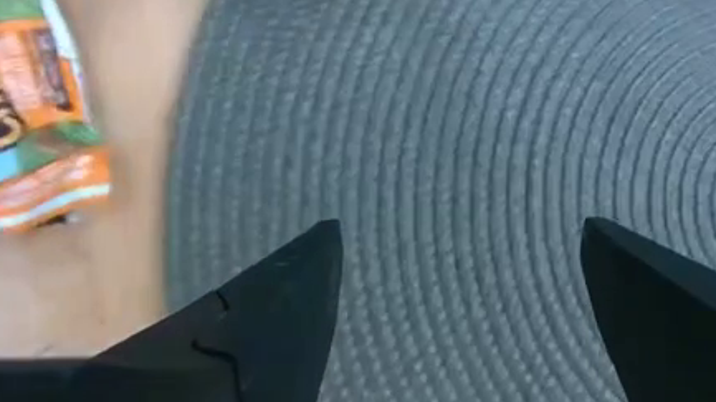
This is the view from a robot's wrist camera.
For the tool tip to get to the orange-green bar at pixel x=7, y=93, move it 11.1 centimetres left, 2.4 centimetres up and 3.0 centimetres forward.
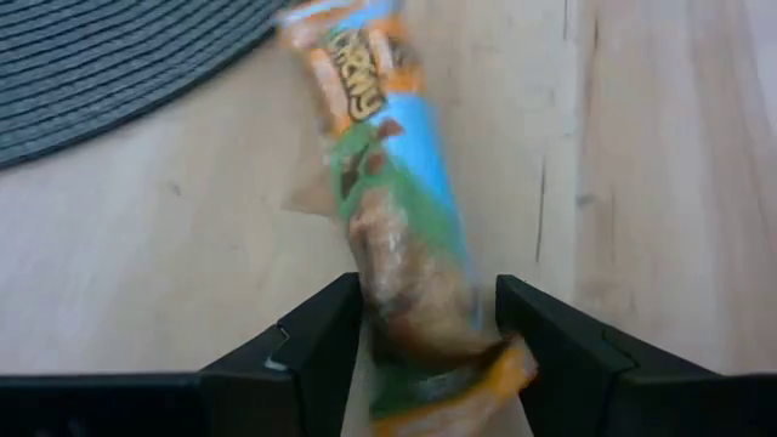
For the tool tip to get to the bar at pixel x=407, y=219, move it 0.6 centimetres left, 2.4 centimetres up and 0.8 centimetres back.
